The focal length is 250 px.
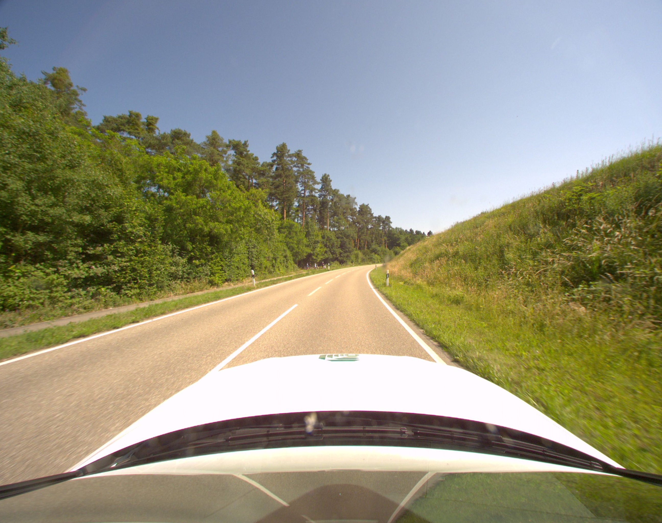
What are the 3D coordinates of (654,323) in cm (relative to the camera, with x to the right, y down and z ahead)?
(482, 95, 375)

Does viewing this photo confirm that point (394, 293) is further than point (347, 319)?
Yes

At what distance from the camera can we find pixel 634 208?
6.76 meters

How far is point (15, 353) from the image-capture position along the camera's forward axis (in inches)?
157

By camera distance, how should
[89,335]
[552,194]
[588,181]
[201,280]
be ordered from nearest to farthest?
[89,335], [588,181], [552,194], [201,280]

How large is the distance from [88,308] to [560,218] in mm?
18214

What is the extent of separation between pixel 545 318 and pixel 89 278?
15037mm

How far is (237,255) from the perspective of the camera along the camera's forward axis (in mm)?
20045

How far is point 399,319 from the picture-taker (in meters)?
6.39

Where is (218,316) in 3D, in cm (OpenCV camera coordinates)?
(-326, 155, 689)

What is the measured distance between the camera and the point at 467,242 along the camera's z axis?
14664mm

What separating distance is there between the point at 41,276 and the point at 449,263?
1721 centimetres

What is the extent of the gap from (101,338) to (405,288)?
1106 cm

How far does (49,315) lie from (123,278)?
2.79 metres

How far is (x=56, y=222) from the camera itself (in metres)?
8.91

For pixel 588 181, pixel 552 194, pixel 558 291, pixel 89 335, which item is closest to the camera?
pixel 89 335

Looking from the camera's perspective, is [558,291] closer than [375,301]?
Yes

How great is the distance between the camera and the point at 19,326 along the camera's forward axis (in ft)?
23.7

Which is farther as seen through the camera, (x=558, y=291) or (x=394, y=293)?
(x=394, y=293)

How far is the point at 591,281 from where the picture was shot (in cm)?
506

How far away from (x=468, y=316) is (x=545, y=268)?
3.53 m

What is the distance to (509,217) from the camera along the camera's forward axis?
12.8m

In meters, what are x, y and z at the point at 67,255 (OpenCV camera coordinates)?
(-10.79, -0.16, 9.95)
